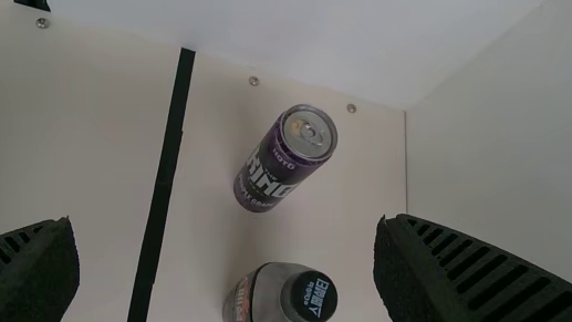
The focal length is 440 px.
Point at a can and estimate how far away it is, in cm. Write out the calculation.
Position in the image: (279, 163)
Edge pixels: (262, 138), (304, 179)
Size in pixels = sqrt((304 - 262)^2 + (179 - 138)^2) = 59 px
Actual size ≈ 5.4 cm
Depth = focal length * actual size / size in pixels = 440 * 5.4 / 59 = 40.3 cm
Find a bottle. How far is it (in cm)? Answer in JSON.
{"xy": [268, 307], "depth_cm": 33.9}
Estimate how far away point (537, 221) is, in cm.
38.7
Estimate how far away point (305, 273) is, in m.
0.321
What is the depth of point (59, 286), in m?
0.104
